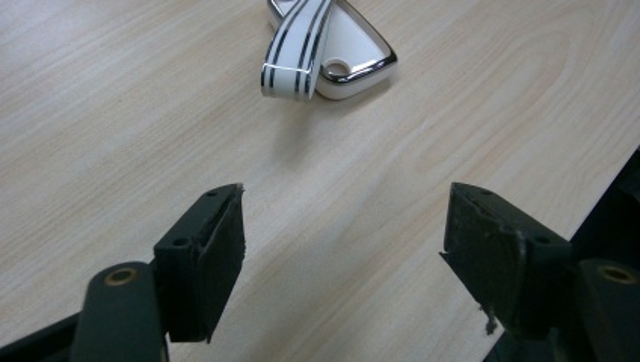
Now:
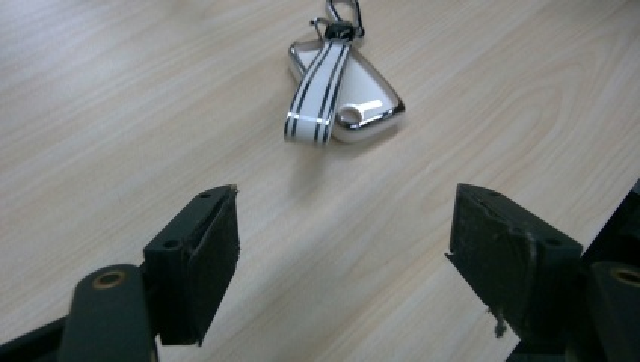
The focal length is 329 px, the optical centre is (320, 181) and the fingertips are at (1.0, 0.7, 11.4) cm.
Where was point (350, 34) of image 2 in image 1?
out of view
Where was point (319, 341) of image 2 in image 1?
[309, 312]
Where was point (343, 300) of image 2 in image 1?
[335, 268]
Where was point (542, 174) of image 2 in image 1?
[548, 126]
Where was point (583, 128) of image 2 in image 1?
[592, 76]
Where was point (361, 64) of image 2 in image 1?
[348, 12]
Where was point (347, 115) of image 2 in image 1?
[335, 69]
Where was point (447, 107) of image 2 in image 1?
[444, 58]
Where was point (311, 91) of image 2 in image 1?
[289, 39]
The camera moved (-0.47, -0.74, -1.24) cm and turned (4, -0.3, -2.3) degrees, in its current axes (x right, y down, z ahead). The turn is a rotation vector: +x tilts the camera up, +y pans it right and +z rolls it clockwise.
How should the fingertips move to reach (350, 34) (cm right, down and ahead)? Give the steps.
Match in image 1: out of view, so can't triangulate
Depth ≈ 17.5 cm
Right of the camera = (x − centre x) × depth / focal length = (350 − 320) × 17.5 / 329 = 1.6 cm
Down from the camera = (y − centre y) × depth / focal length = (34 − 181) × 17.5 / 329 = -7.8 cm
From the fingertips = (right, down, depth) − fingertips = (1.6, -7.8, 17.5) − (1.0, 0.7, 11.4) = (0.6, -8.5, 6.1) cm
If I closed now, would that point be between the fingertips? no
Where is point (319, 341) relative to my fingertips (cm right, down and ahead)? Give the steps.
Match in image 1: (309, 312)
Lens distortion: small
Corrected for the turn = (309, 312) rotated by (-4, 0.3, 2.3) degrees = (305, 339)
Disparity in x = 305 − 319 = -14 px
Pixels from centre = 305 − 320 = -15 px
Depth = (focal length × move right − pixels from centre × move ahead) / disparity = (329 × (-0.47) − (-15) × (-1.24)) / (-14) = (-154.63 − 18.6) / (-14) = -173.23 / (-14) = 12.4 cm
Right of the camera = (x − centre x) × depth / focal length = (319 − 320) × 12.4 / 329 = 0.0 cm
Down from the camera = (y − centre y) × depth / focal length = (341 − 181) × 12.4 / 329 = 6.0 cm
From the fingertips = (right, down, depth) − fingertips = (0.0, 6.0, 12.4) − (1.0, 0.7, 11.4) = (-1.0, 5.3, 1.0) cm
If I closed now, would that point be between the fingertips? no
